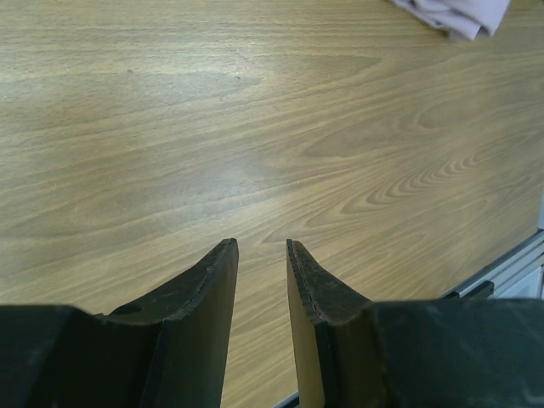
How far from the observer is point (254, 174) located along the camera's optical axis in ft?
0.880

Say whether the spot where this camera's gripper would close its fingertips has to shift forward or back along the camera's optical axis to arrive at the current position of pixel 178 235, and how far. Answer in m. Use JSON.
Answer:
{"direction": "forward", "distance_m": 0.096}

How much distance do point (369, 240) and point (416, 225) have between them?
84 mm

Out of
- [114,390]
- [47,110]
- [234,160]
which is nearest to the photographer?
[114,390]

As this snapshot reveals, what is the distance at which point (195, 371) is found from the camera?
0.070 m

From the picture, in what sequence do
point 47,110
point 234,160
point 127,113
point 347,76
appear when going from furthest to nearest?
point 347,76, point 234,160, point 127,113, point 47,110

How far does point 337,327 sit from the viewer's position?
1.70 inches

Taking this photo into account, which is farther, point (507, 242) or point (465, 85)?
point (507, 242)

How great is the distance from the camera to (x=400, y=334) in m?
0.032

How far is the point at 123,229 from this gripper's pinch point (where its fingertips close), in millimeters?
122

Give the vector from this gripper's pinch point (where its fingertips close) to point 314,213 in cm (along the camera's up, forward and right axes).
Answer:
(1.2, 16.2, 4.4)

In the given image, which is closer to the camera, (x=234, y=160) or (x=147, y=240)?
(x=147, y=240)

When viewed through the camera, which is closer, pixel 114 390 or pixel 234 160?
pixel 114 390

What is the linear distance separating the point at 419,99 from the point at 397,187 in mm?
97

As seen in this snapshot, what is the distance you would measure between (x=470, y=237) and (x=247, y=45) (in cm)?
42.5

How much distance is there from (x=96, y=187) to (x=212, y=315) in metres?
0.162

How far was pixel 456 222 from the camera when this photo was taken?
0.454m

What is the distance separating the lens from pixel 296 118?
0.277 meters

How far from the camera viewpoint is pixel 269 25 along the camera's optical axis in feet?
0.807

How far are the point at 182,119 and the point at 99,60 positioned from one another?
58mm

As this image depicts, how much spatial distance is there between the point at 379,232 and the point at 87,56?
1.015 ft

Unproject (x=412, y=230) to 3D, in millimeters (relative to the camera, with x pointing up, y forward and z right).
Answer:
(-27, 403, 168)

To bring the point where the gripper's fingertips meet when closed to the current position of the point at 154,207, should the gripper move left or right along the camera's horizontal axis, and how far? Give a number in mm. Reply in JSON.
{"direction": "left", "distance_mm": 78}

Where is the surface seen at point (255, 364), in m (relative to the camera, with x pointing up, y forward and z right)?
(-0.148, 0.315, -0.018)

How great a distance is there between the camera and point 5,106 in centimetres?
17.7

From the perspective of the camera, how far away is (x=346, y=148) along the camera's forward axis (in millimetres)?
314

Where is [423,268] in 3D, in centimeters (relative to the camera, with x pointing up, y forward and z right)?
(-7.8, 43.5, 19.6)
